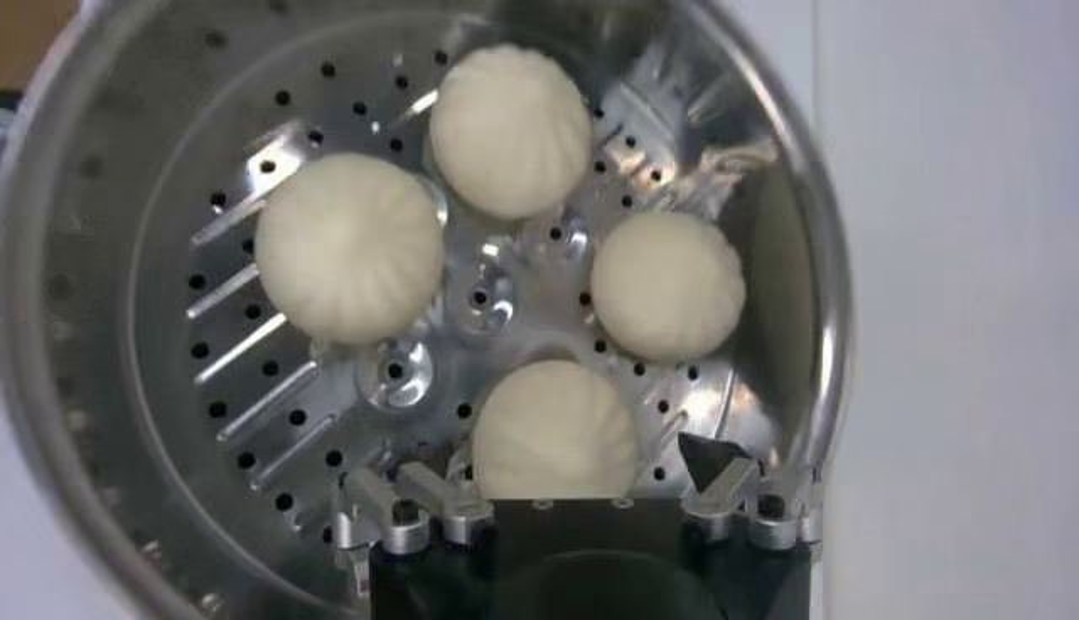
Before I do anything, I need to know how wide the baozi is. Use centimetres. Use a full sentence. -> Edge to edge, the baozi spans 7.0 cm.
Tell me how far it is between the steamer at (184, 203) and the baozi at (346, 248). Use centimetres. Use a full sentence. -> The distance from the steamer to the baozi is 8.4 cm.
